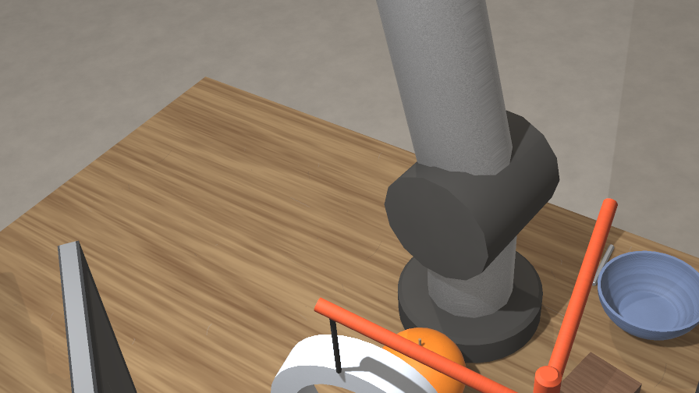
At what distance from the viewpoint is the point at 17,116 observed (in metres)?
2.262

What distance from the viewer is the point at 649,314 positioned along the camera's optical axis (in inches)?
34.09

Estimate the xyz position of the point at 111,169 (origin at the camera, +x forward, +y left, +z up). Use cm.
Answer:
(109.8, 29.4, 3.3)

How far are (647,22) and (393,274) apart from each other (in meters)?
1.725

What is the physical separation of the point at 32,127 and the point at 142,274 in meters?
1.409

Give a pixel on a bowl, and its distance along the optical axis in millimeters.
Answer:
(650, 295), 884 millimeters

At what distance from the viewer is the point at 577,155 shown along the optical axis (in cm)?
199.7

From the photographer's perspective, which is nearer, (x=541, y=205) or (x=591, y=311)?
(x=541, y=205)

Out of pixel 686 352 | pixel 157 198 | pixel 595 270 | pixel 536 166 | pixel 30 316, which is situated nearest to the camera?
pixel 595 270

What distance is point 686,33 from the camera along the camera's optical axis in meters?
2.333

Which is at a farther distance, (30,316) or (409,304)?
(30,316)

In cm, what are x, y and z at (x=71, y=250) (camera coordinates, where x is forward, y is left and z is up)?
(33.1, 10.4, -2.0)

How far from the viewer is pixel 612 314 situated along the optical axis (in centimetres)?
82.8

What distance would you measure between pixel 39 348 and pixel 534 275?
19.67 inches

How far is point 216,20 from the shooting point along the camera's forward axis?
8.365 ft

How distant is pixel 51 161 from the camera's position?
2113 millimetres

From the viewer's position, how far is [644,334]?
817 millimetres

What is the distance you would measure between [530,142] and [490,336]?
186 mm
